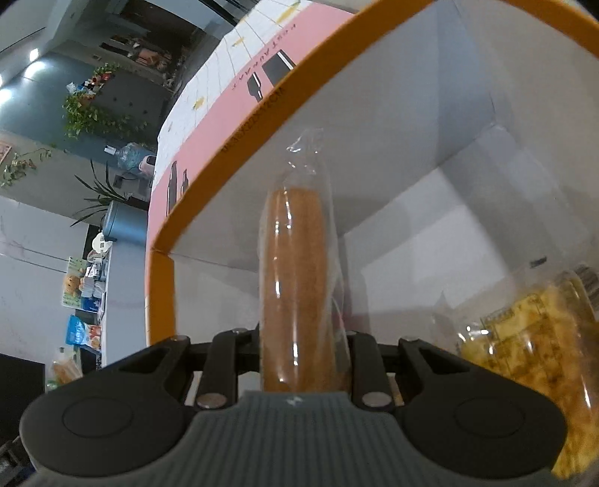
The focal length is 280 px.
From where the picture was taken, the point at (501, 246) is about 12 cm away.
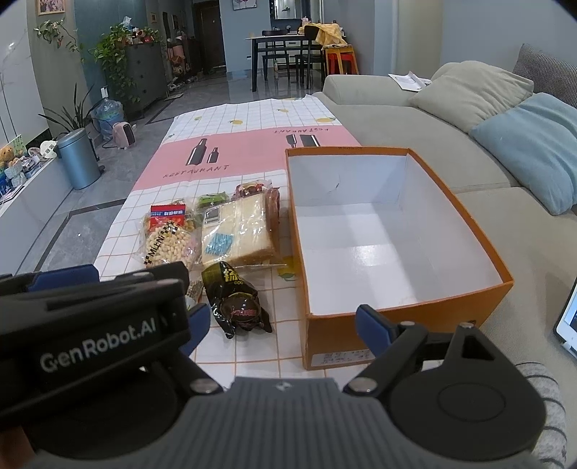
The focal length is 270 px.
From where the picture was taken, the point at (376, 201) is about 46 cm away.
